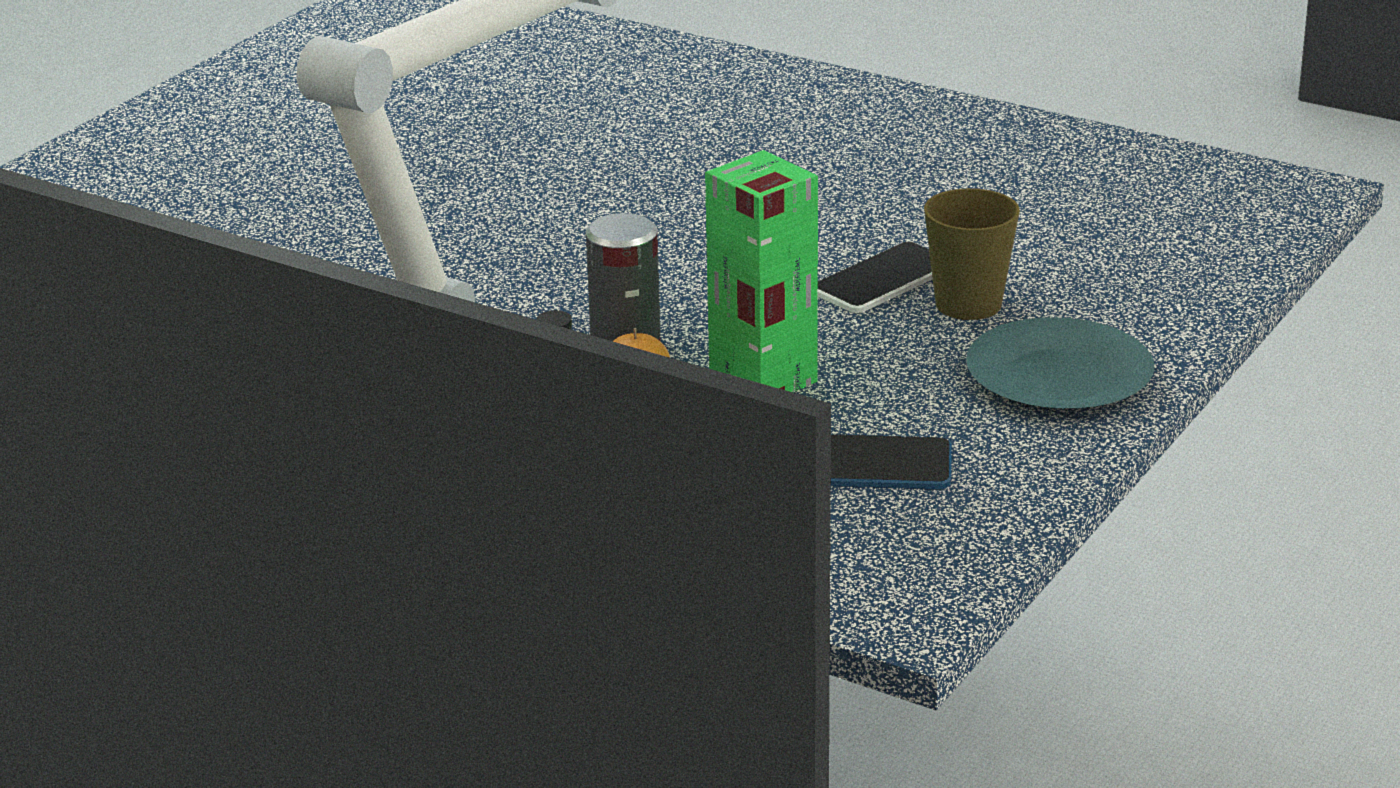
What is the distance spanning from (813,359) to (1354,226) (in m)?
0.654

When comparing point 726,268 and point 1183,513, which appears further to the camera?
point 1183,513

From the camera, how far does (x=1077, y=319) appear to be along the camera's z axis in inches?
99.05

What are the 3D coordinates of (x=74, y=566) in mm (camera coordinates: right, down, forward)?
(-517, 143, 2224)

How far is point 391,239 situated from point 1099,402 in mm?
639

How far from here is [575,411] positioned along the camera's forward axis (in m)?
1.839

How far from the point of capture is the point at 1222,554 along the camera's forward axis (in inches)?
137.92

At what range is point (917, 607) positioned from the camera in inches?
84.25

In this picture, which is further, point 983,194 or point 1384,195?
point 1384,195

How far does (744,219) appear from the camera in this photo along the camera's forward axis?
2.343 metres

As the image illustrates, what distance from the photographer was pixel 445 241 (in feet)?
8.932

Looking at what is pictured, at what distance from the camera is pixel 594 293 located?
2.479 meters

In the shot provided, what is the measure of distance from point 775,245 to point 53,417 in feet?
2.083

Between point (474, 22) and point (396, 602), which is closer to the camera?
point (396, 602)

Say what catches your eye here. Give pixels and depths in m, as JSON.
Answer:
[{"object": "can", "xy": [623, 276], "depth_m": 2.456}, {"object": "plate", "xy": [1060, 362], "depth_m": 2.473}]

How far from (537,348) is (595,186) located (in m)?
1.014

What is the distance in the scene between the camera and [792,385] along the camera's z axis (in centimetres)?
243.7

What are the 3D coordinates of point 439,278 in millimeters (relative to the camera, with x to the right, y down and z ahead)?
(-227, -101, 2343)
